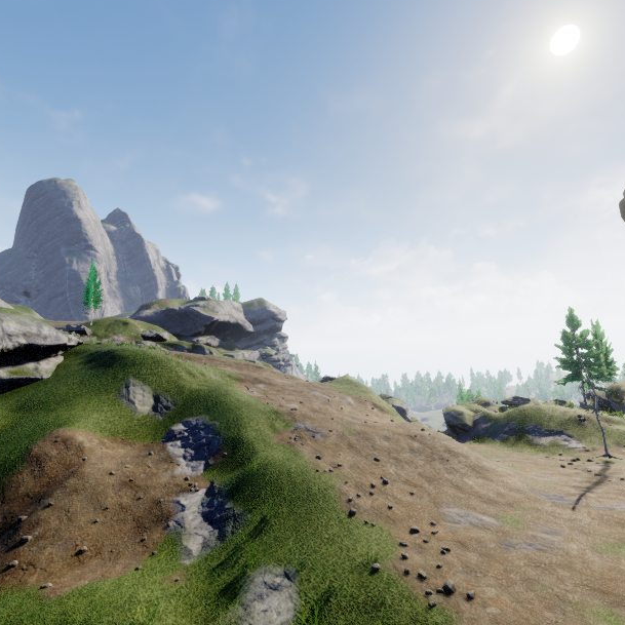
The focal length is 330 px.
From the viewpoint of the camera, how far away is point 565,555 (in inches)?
399

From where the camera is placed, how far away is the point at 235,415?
2137 cm

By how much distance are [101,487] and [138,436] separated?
570 cm

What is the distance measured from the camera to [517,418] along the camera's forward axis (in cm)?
2966

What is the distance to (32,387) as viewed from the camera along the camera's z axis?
23.8m

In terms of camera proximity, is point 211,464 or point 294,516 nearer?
point 294,516

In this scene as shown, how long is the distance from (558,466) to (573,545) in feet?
38.8

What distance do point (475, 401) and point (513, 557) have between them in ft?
125

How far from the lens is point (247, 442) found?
1858 centimetres

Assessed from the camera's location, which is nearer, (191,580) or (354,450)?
(191,580)

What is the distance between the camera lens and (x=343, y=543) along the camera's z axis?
11.4 m

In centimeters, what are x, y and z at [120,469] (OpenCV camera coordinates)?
(-972, 801, 1674)

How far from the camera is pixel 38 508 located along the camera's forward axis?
1383cm

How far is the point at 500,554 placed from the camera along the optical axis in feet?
33.9

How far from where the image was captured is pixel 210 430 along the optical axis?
2032 centimetres

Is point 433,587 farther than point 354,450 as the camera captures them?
No

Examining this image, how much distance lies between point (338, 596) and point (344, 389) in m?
21.4

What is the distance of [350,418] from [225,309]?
59.9 m

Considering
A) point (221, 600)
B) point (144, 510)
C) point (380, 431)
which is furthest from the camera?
point (380, 431)

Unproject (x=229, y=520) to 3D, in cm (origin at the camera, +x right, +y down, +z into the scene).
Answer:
(-336, 847, 1329)

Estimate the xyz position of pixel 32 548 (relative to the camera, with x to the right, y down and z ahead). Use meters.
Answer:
(-10.22, 8.65, 12.09)

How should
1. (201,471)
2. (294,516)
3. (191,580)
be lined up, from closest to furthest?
(191,580)
(294,516)
(201,471)

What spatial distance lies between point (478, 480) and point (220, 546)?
478 inches
